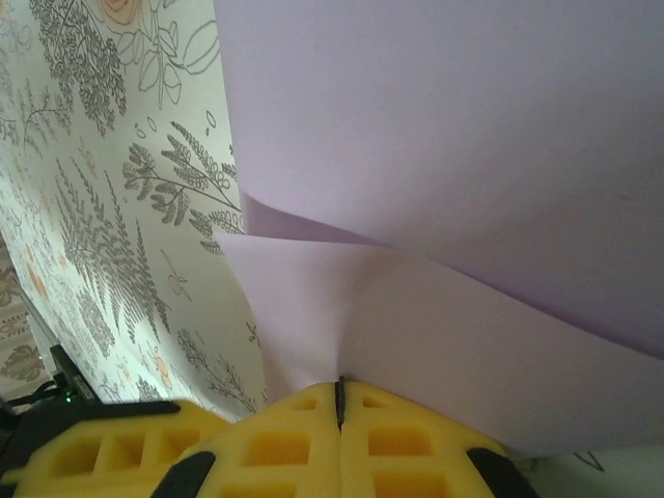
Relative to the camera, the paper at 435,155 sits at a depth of 6.0 cm.
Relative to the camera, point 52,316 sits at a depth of 42.6 cm.
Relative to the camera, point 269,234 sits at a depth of 9.6 cm.
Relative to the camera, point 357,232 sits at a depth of 7.5 cm.
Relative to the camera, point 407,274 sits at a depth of 7.0 cm.
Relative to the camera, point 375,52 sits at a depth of 6.2 cm.
